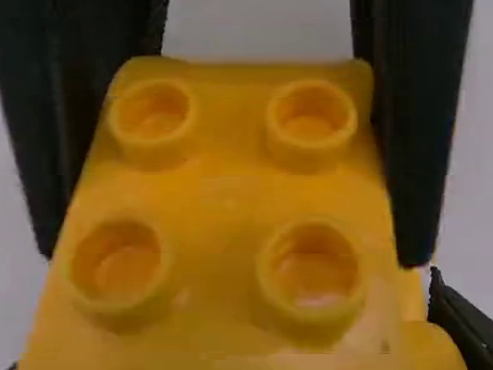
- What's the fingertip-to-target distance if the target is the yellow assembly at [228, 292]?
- approx. 53 mm
